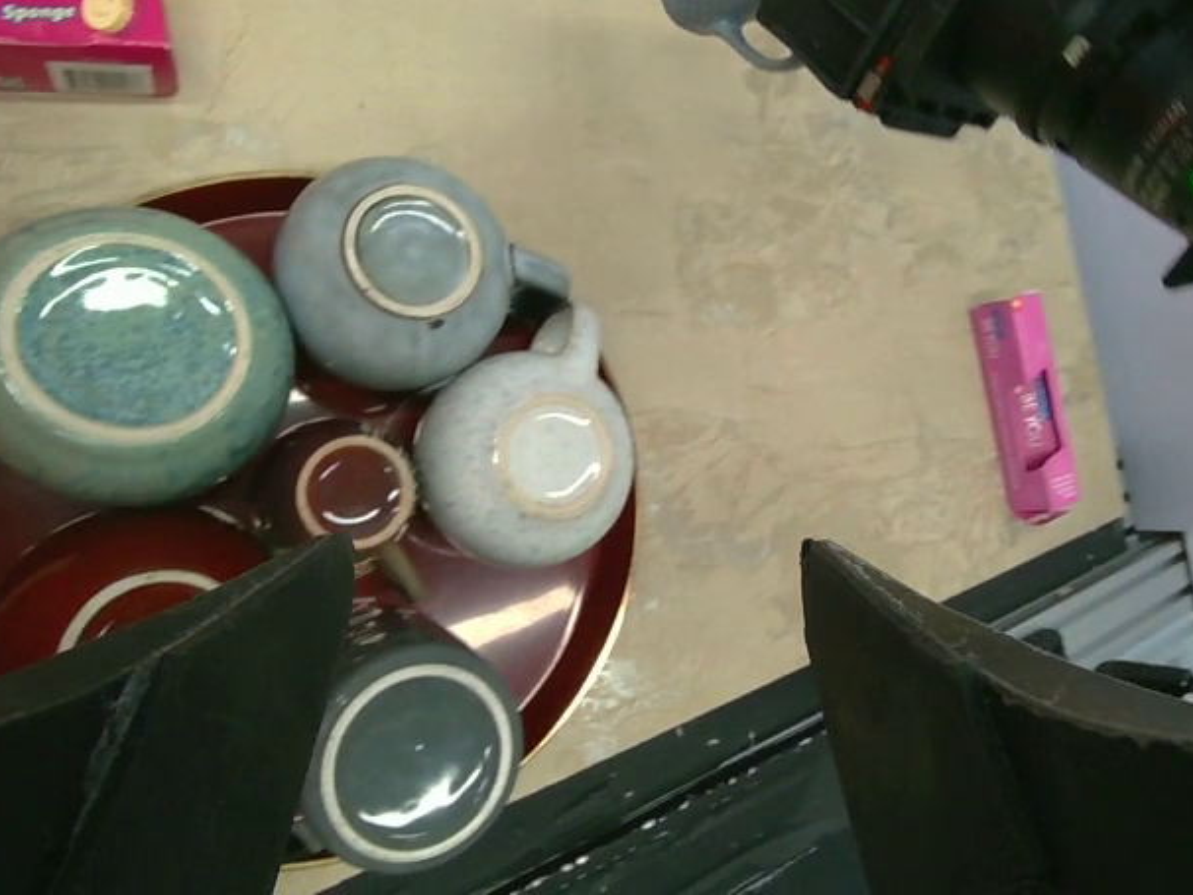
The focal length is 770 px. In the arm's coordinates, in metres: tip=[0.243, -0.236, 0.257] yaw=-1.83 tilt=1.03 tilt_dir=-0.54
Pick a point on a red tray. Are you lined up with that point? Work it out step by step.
Red tray: pixel (546, 624)
Spot straight below the gripper: (395, 541)
Gap right in the picture ≈ 0.086 m
Gap up in the picture ≈ -0.044 m
Picture right, in the arm's axes = (cos(yaw), sin(yaw)) = (cos(-1.83), sin(-1.83)) = (-0.256, -0.967)
Picture up, in the arm's axes = (-sin(yaw), cos(yaw)) = (0.967, -0.256)
Move = gap right × picture right + gap up × picture up = 0.086 × (-0.256, -0.967) + (-0.044) × (0.967, -0.256) = (-0.065, -0.072) m
Target = tip + move = (0.243, -0.236) + (-0.065, -0.072) = (0.178, -0.308) m
Length of the move = √((-0.065)² + (-0.072)²) = 0.097 m
Lined up (within 0.02 m)? 0.097 ≥ 0.02, so no
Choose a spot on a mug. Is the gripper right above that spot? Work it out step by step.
Mug: pixel (400, 274)
Spot straight below the gripper: (395, 541)
Gap right in the picture ≈ -0.009 m
Gap up in the picture ≈ 0.102 m
Picture right, in the arm's axes = (cos(yaw), sin(yaw)) = (cos(-1.83), sin(-1.83)) = (-0.256, -0.967)
Picture up, in the arm's axes = (-sin(yaw), cos(yaw)) = (0.967, -0.256)
Move = gap right × picture right + gap up × picture up = -0.009 × (-0.256, -0.967) + 0.102 × (0.967, -0.256) = (0.101, -0.017) m
Target = tip + move = (0.243, -0.236) + (0.101, -0.017) = (0.344, -0.253) m
Length of the move = √(0.101² + (-0.017)²) = 0.102 m
Lined up (within 0.02 m)? 0.102 ≥ 0.02, so no
